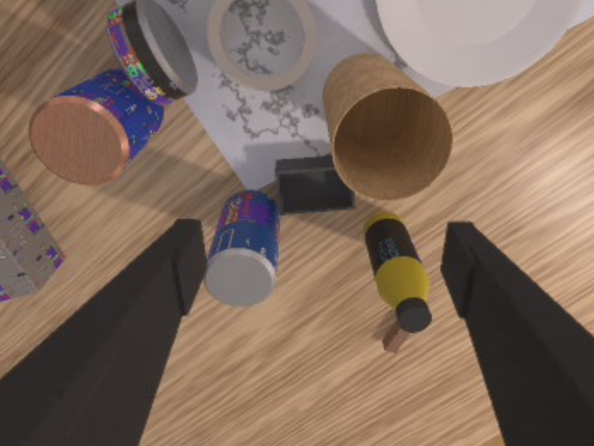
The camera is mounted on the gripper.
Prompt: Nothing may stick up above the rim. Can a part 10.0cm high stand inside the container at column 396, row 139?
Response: Yep.

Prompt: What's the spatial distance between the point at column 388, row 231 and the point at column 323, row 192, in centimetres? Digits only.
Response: 8.4

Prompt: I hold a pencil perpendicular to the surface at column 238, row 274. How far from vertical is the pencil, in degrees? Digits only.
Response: 0

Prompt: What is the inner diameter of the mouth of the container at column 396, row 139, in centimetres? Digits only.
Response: 8.6

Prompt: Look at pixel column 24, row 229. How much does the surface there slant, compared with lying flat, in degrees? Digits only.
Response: 90

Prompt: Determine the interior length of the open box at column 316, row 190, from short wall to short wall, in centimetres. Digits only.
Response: 7.5

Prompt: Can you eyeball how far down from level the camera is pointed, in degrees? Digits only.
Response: 59

